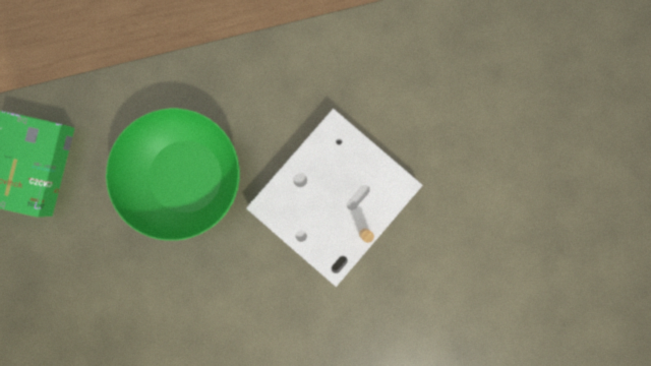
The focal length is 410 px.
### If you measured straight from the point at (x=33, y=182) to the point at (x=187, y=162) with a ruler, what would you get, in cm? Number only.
15.1

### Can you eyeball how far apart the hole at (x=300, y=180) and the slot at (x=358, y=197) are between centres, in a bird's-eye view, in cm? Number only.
6.2

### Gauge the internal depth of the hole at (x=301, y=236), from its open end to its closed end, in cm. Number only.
0.6

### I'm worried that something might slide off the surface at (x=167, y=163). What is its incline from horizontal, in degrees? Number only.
0

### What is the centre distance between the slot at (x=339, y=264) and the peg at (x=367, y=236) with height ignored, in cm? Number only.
4.0

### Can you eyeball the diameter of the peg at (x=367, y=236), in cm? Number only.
1.2

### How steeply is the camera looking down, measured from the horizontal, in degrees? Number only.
87

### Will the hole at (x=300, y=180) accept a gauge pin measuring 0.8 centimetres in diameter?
Yes

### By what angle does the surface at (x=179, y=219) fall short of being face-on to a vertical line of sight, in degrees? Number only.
39

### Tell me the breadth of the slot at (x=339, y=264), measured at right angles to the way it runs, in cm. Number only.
1.0

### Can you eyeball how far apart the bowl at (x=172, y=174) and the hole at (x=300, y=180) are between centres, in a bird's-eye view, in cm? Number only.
12.2

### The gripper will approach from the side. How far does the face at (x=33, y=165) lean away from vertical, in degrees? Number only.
90

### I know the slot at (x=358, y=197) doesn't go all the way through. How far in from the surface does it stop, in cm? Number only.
0.5

